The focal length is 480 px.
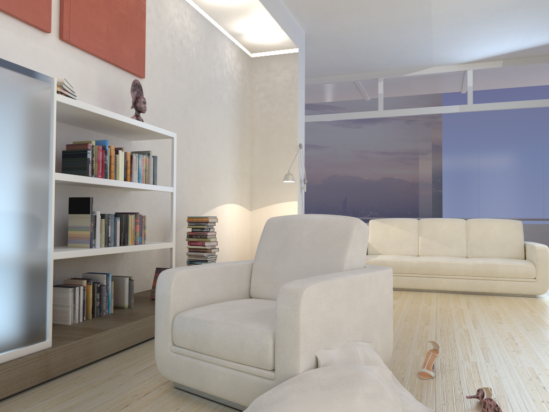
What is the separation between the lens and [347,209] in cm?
1413

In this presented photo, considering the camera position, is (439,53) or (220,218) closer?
(220,218)

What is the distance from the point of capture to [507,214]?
8.10m

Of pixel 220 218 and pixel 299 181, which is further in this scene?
pixel 299 181

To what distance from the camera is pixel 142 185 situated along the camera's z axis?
3.58m

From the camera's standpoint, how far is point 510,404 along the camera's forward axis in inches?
84.6

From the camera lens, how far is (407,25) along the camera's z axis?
672 cm

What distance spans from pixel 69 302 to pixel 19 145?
1135mm

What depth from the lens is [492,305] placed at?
183 inches

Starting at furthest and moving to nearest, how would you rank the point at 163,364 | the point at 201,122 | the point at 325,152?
the point at 325,152 > the point at 201,122 > the point at 163,364

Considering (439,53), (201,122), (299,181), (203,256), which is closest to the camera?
(203,256)

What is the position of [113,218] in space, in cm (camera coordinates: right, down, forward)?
(-114, 9, 336)

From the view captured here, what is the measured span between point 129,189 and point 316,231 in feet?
6.42

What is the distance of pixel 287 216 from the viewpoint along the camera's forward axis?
9.06 ft

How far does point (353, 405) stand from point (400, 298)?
3511mm

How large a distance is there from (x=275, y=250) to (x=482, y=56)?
6.88 m

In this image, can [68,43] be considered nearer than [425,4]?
Yes

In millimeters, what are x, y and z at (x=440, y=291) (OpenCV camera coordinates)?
(1911, 982, 5459)

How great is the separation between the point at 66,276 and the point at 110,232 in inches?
20.3

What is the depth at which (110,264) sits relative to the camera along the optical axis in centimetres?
393

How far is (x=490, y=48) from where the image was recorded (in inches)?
298

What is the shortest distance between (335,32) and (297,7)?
103 cm

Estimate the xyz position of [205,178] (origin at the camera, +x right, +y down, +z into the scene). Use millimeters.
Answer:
(-807, -321, 5526)
